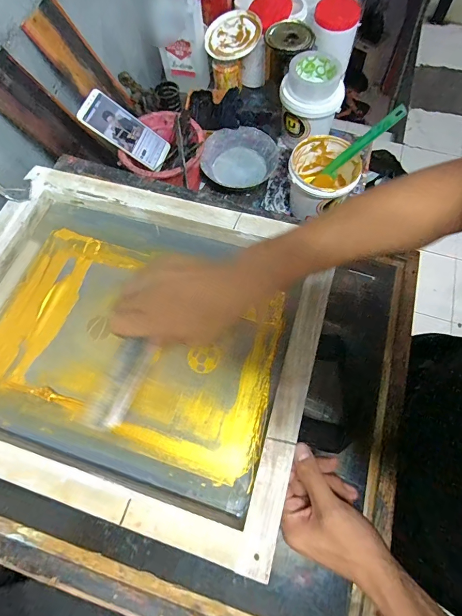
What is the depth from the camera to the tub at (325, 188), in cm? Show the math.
Edges: (313, 135), (313, 216)
Actual size across the line of sight ≈ 15.6 cm
Apparent size = 216 − 135 = 81 px
Focal length ≈ 350 px
Distance = focal length × actual size ÷ apparent size = 350 × 15.6 ÷ 81 = 67.4 cm
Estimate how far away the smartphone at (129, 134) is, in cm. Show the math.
Edges: (83, 102), (164, 162)
Actual size across the line of sight ≈ 18.3 cm
Apparent size = √((164 − 83)² + (162 − 102)²) = 101 px
Distance = focal length × actual size ÷ apparent size = 350 × 18.3 ÷ 101 = 63.4 cm
